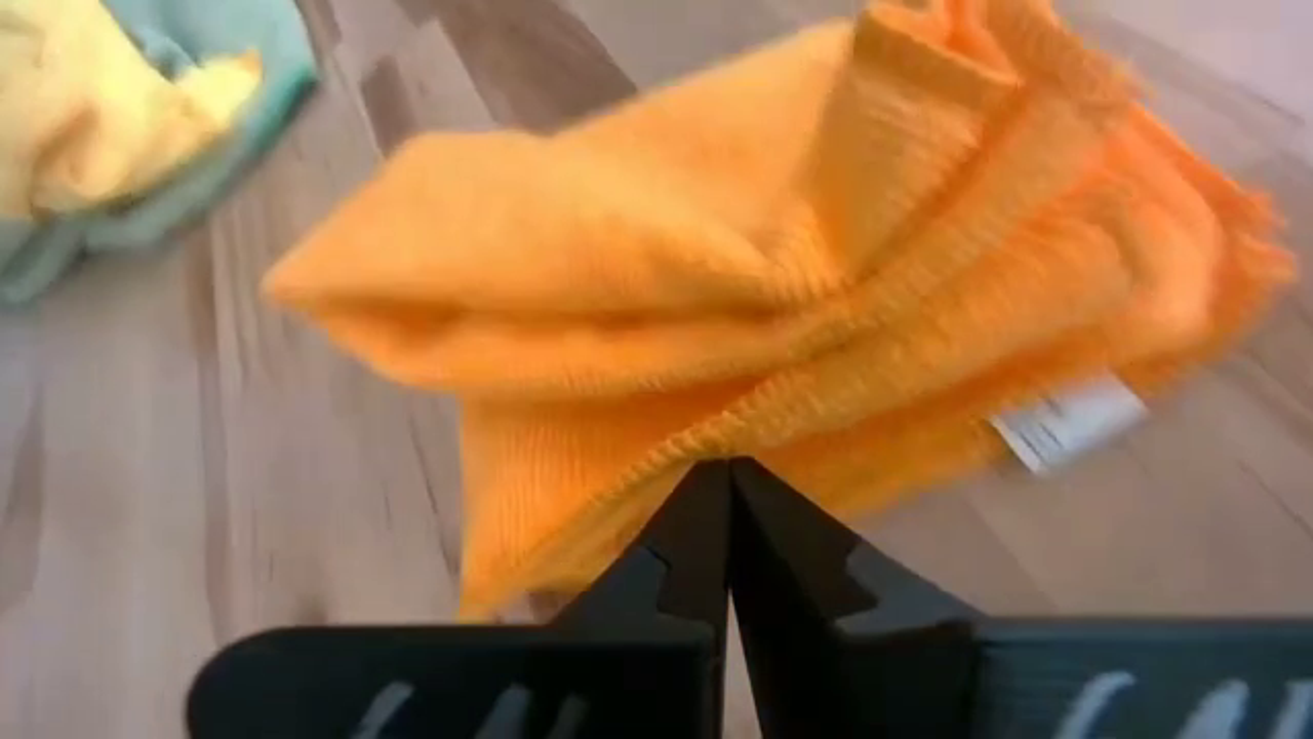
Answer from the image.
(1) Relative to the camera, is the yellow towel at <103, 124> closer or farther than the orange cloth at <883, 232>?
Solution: farther
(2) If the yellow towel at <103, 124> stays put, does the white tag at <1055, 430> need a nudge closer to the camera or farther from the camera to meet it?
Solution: farther
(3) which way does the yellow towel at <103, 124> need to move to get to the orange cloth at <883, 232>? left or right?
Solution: right
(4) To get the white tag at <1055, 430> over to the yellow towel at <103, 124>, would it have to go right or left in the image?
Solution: left
